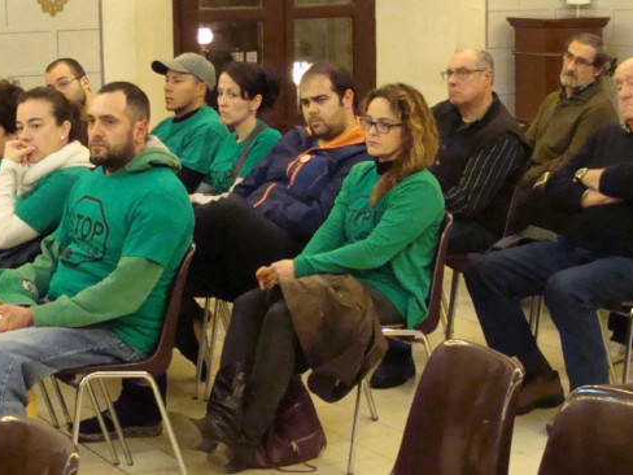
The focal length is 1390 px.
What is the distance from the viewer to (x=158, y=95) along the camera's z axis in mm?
7809

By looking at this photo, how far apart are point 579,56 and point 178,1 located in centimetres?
246

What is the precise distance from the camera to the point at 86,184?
13.9 ft

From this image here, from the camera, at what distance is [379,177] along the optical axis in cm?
456

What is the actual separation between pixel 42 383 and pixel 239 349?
2.14 feet

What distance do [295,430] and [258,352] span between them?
330 mm

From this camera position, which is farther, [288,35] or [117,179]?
[288,35]

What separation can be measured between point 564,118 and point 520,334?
1.80 m

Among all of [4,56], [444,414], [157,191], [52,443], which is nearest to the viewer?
[52,443]

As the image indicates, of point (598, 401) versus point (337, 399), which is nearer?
point (598, 401)

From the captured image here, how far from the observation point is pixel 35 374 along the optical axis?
388cm

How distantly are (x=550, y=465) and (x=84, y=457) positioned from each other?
222 centimetres

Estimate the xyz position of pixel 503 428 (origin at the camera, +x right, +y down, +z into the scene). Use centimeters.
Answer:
(38, 39, 283)

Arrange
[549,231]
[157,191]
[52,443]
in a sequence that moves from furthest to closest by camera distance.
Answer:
1. [549,231]
2. [157,191]
3. [52,443]

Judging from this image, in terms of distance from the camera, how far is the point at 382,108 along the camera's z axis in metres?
4.47

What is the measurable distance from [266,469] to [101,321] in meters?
0.77

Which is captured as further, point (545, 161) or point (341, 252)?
point (545, 161)

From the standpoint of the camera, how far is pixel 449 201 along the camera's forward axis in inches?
211

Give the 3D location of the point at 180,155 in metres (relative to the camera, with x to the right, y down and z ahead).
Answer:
(-0.55, -0.33, 5.61)

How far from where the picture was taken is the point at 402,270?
445cm

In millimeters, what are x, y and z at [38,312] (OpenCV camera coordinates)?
(-803, 215, 3992)

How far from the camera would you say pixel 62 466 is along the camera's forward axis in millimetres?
2324

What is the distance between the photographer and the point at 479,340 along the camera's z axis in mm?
5879
